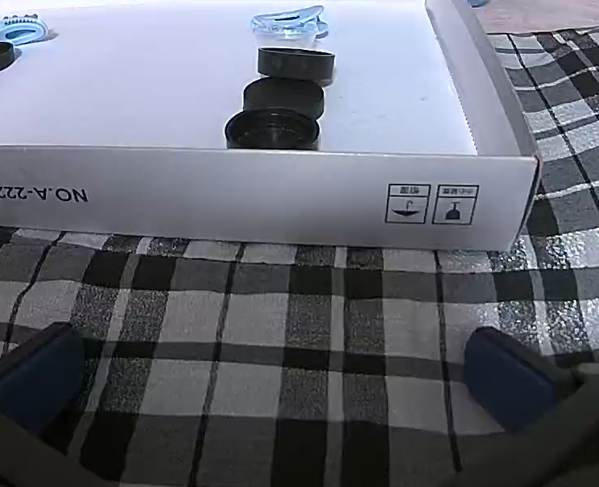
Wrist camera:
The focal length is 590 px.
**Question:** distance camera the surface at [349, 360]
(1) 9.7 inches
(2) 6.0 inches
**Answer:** (2)

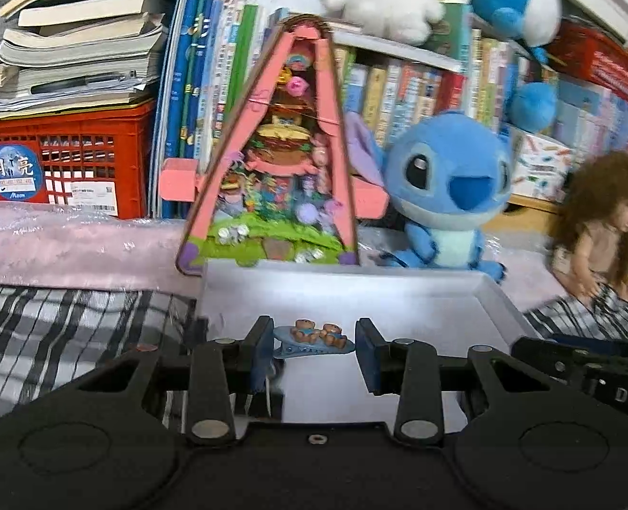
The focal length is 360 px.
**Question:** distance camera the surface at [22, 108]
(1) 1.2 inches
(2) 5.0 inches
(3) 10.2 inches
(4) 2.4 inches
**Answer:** (3)

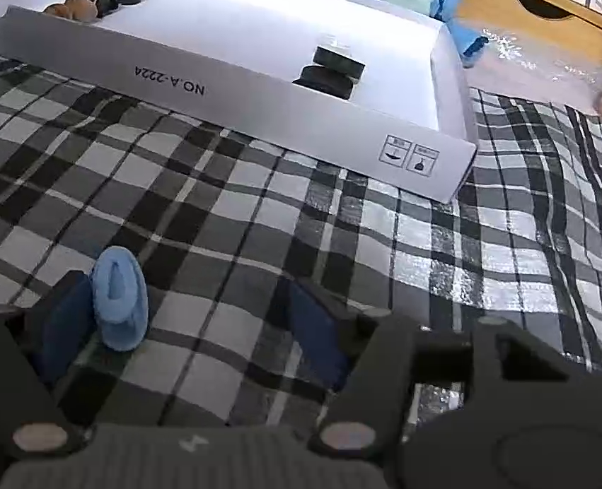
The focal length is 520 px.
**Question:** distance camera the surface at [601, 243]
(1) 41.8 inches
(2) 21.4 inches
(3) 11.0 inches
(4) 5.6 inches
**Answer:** (3)

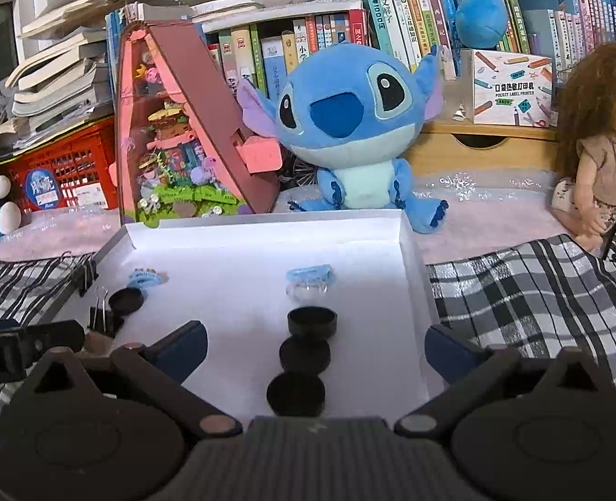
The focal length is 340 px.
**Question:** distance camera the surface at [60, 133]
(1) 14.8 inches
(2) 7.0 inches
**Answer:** (1)

